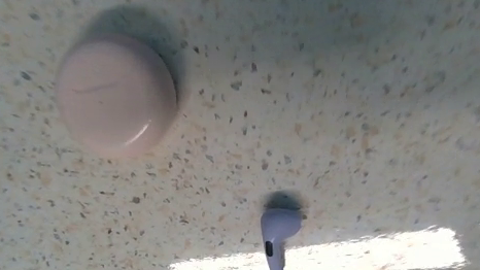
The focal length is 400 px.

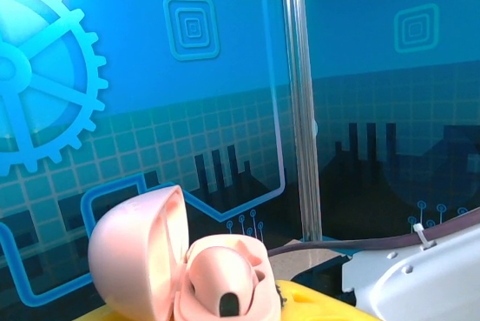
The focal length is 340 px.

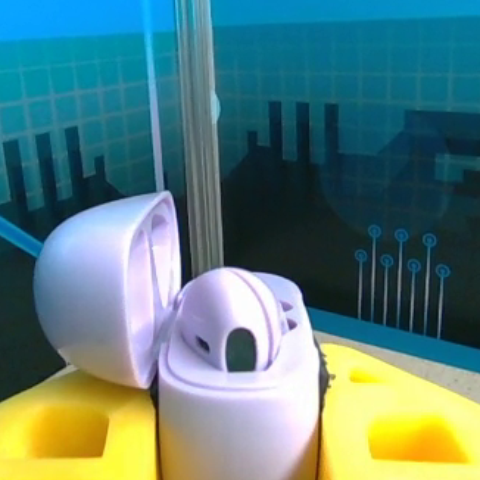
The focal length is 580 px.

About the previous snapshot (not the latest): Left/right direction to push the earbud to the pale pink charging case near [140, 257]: left.
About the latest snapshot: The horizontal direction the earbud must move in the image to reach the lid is left.
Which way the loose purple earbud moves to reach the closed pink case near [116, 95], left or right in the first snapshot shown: left.
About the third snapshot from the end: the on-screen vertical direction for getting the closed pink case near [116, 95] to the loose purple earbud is down
